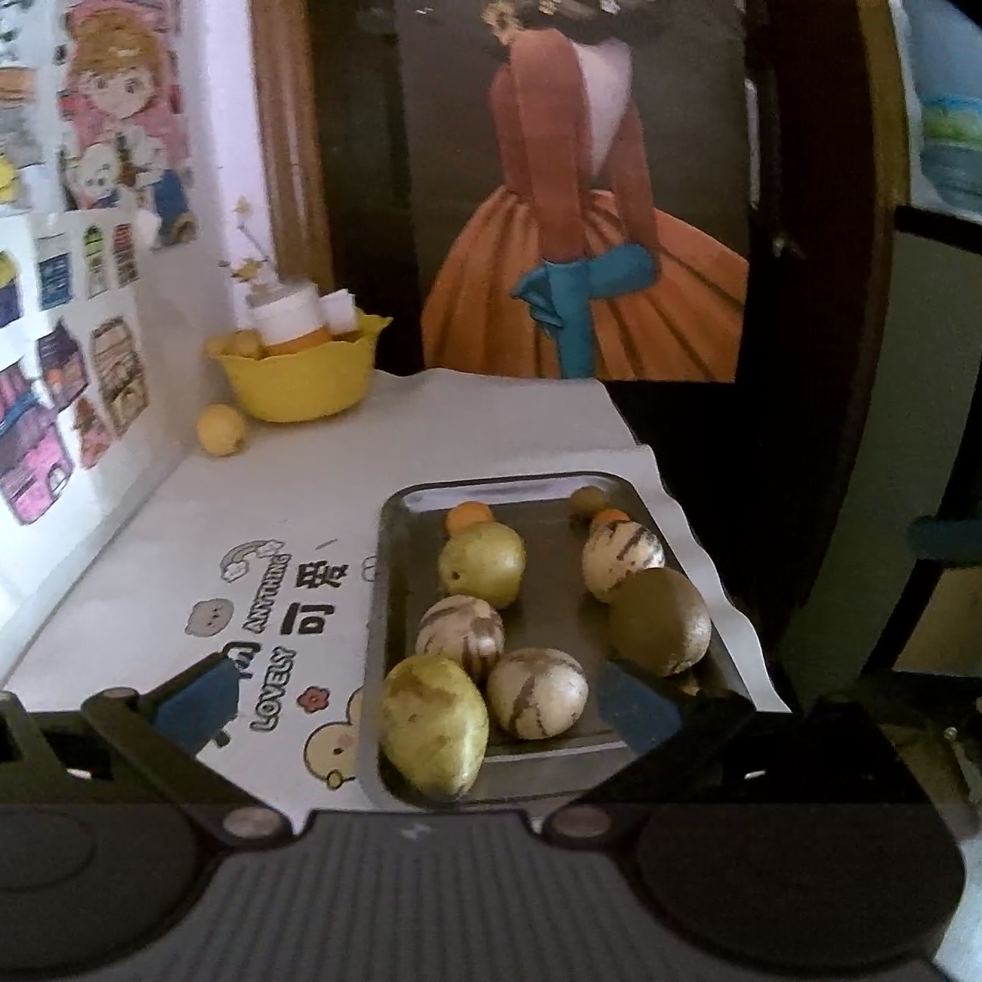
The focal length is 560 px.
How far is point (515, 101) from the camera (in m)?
0.698
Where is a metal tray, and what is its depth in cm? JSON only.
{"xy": [393, 545], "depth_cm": 40.7}
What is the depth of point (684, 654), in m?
0.264
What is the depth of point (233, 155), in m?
0.598
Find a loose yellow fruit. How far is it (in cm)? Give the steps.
Pixel: (221, 429)
Endpoints: (222, 403), (222, 458)
Size in the image = 458 − 403 = 55 px
Actual size ≈ 5.8 cm
Depth = focal length × actual size ÷ size in the image = 560 × 5.8 ÷ 55 = 59.1 cm
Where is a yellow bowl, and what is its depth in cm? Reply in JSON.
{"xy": [299, 378], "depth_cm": 57.6}
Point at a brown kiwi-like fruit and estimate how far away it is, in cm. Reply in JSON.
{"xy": [662, 620], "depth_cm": 27.2}
